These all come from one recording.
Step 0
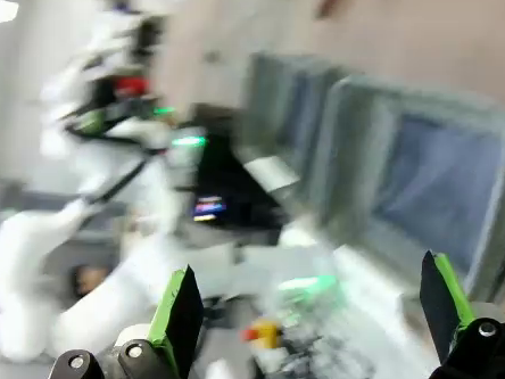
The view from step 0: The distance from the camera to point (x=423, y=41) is twenty-one inches.
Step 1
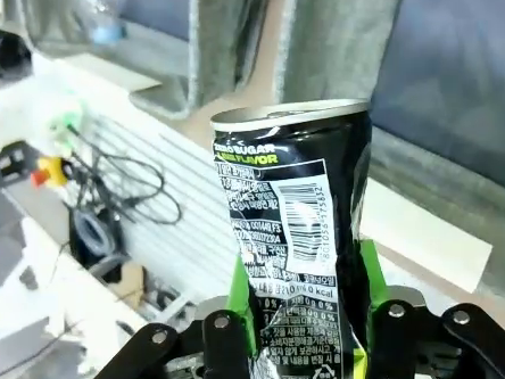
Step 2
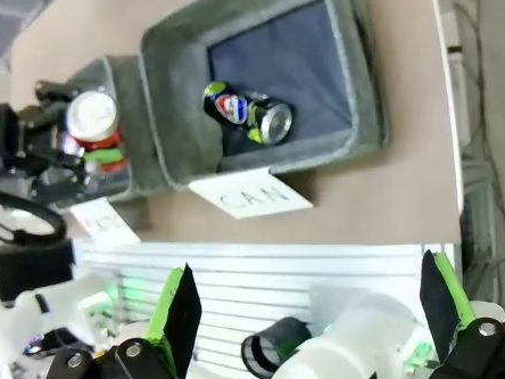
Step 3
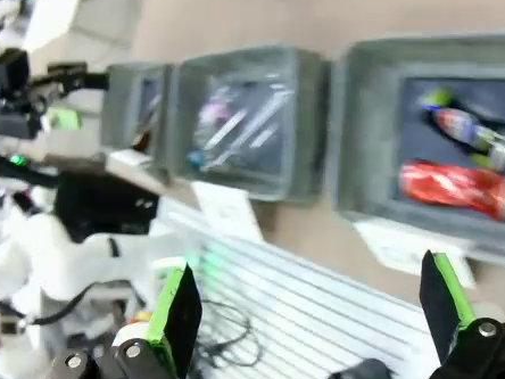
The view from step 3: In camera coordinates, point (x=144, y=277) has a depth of forty inches.
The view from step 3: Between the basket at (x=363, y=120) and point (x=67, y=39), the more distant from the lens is point (x=67, y=39).
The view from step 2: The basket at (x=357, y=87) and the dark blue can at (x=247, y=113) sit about six inches from each other.
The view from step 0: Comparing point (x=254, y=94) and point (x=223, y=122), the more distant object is point (x=223, y=122).
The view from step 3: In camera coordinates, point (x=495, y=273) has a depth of seventeen inches.
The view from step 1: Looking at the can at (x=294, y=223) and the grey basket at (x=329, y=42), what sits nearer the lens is the can.
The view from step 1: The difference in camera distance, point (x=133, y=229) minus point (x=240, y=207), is thirty-one inches.
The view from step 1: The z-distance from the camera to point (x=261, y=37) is fourteen inches.
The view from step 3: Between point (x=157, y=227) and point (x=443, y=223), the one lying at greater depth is point (x=157, y=227).
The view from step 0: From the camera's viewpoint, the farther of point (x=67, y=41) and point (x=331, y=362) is point (x=67, y=41).
